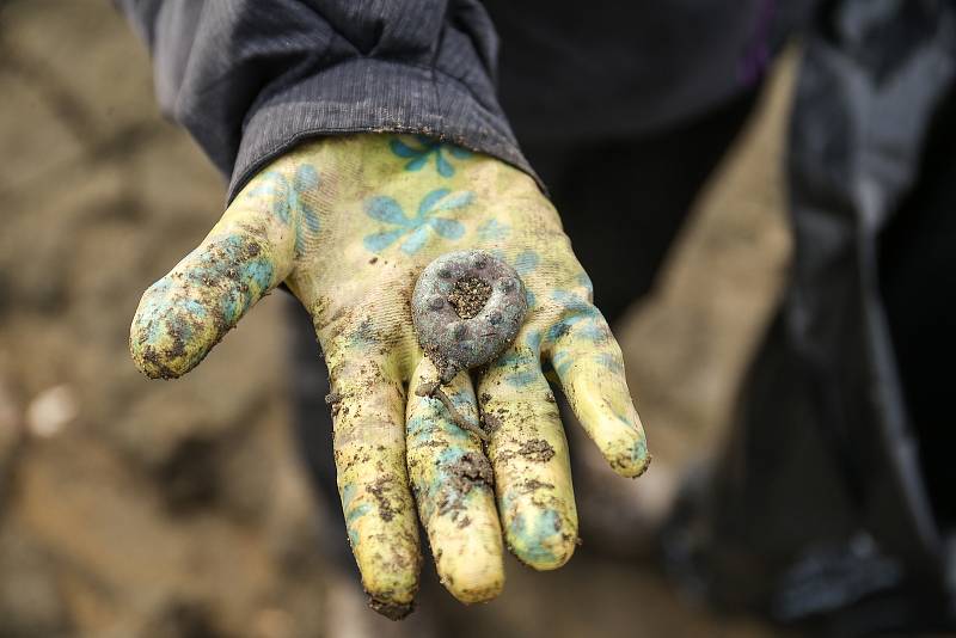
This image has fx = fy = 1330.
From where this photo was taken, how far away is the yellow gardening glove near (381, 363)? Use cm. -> Depth: 48.9 centimetres.
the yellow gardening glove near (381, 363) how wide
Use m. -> Around 0.105 metres across.
